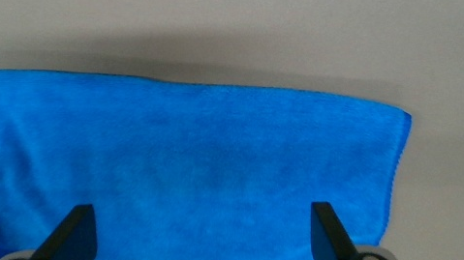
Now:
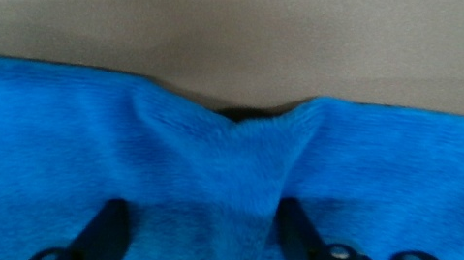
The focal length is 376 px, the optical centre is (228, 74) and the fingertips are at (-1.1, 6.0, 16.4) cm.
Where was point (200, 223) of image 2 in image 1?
[190, 159]
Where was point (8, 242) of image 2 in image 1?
[83, 176]
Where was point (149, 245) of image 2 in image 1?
[162, 173]
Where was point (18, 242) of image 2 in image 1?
[89, 176]
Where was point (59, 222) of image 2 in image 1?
[110, 163]
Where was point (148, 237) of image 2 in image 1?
[161, 168]
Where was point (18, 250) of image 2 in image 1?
[89, 181]
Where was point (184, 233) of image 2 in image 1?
[181, 165]
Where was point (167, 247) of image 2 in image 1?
[172, 174]
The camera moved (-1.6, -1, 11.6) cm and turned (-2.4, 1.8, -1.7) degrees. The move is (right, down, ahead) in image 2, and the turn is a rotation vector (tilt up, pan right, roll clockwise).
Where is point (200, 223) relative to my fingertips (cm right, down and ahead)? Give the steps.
Same point in image 1: (190, 159)
Lens distortion: small
With the camera's turn undone = (190, 159) rotated by (2.4, -1.8, 1.7) degrees = (176, 142)
Shift in y = 142 − 223 = -81 px
Pixels from centre = 142 − 74 = 68 px
Depth = (focal length × move down − pixels from centre × move ahead) / shift = (376 × (-1) − 68 × 11.6) / (-81) = (-376 − 788.8) / (-81) = -1164.8 / (-81) = 14.4 cm
Right of the camera = (x − centre x) × depth / focal length = (200 − 228) × 14.4 / 376 = -1.1 cm
Down from the camera = (y − centre y) × depth / focal length = (223 − 74) × 14.4 / 376 = 5.7 cm
From the fingertips = (right, down, depth) − fingertips = (-1.1, 5.7, 14.4) − (-1.1, 6.0, 16.4) = (0.0, -0.3, -2.0) cm
Between the fingers? yes
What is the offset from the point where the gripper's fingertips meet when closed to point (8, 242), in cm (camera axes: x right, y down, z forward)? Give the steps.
Same point in image 1: (83, 176)
Lens distortion: small
With the camera's turn undone = (83, 176) rotated by (2.4, -1.8, 1.7) degrees = (68, 156)
Shift in y = 156 − 242 = -86 px
Pixels from centre = 156 − 74 = 82 px
Depth = (focal length × move down − pixels from centre × move ahead) / shift = (376 × (-1) − 82 × 11.6) / (-86) = (-376 − 951.2) / (-86) = -1327.2 / (-86) = 15.4 cm
Right of the camera = (x − centre x) × depth / focal length = (8 − 228) × 15.4 / 376 = -9.0 cm
Down from the camera = (y − centre y) × depth / focal length = (242 − 74) × 15.4 / 376 = 6.9 cm
From the fingertips = (right, down, depth) − fingertips = (-9.0, 6.9, 15.4) − (-1.1, 6.0, 16.4) = (-7.9, 0.9, -1.0) cm
Between the fingers? no
